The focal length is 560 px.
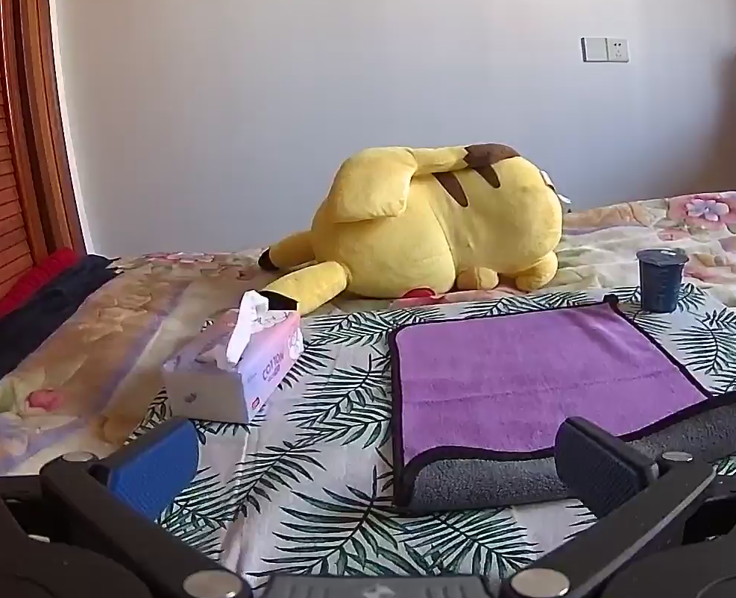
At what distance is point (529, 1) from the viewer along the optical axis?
1.542 metres

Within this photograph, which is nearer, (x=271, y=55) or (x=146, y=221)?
(x=271, y=55)

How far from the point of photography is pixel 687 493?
7.5 cm

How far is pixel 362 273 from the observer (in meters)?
0.772

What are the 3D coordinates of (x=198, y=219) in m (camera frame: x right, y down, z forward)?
(-0.580, -0.270, 1.830)

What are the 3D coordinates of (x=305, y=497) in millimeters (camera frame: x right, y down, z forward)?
(-44, 139, 369)

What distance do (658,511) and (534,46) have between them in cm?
180.5

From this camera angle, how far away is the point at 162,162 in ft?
5.778

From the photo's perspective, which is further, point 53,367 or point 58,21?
point 58,21

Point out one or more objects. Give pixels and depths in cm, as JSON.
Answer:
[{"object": "purple towel", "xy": [539, 373], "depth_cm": 50.4}, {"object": "grey underside", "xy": [494, 473], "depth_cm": 34.7}, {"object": "leaf-print cloth", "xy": [315, 418], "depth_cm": 48.2}, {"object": "tissue box", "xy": [240, 373], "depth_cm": 46.4}, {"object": "yellow plush toy", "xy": [435, 233], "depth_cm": 78.1}, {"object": "dark blue cup", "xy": [661, 277], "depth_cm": 59.2}]

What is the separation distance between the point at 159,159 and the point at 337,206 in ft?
4.144

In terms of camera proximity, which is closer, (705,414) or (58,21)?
(705,414)

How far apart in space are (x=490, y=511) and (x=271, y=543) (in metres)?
0.143

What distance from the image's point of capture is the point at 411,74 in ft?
5.401

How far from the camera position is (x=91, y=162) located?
1763mm

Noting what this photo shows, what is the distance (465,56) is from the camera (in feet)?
5.303

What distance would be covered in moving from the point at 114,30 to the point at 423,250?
152.3cm

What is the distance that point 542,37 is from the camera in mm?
1580
